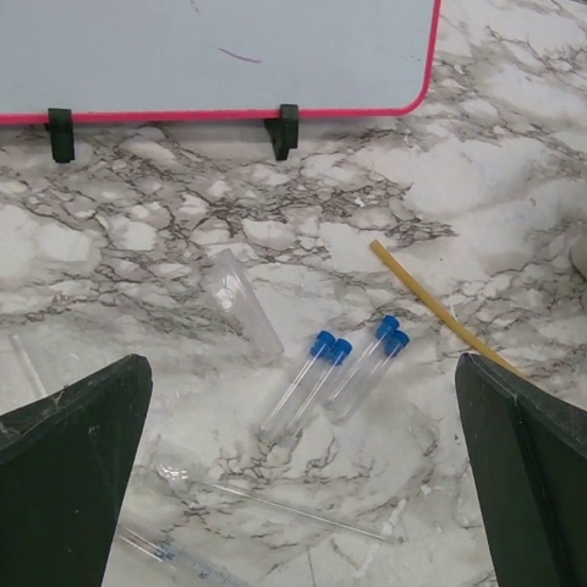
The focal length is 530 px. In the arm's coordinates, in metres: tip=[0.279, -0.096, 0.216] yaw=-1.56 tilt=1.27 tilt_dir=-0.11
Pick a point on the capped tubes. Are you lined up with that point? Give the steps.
Capped tubes: pixel (365, 367)
Going straight down, the gripper lands at: (199, 444)
Error right in the image ≈ 0.112 m
Error up in the image ≈ 0.058 m
Image right, in the arm's axes = (cos(yaw), sin(yaw)) = (cos(-1.56), sin(-1.56)) = (0.011, -1.000)
Image up, in the arm's axes = (-sin(yaw), cos(yaw)) = (1.000, 0.011)
Move = error right × image right + error up × image up = 0.112 × (0.011, -1.000) + 0.058 × (1.000, 0.011) = (0.059, -0.111) m
New position = tip + move = (0.279, -0.096) + (0.059, -0.111) = (0.338, -0.207) m
Distance to move = √(0.059² + (-0.111)²) = 0.126 m
Lined up (within 0.02 m)? 0.126 ≥ 0.02, so no
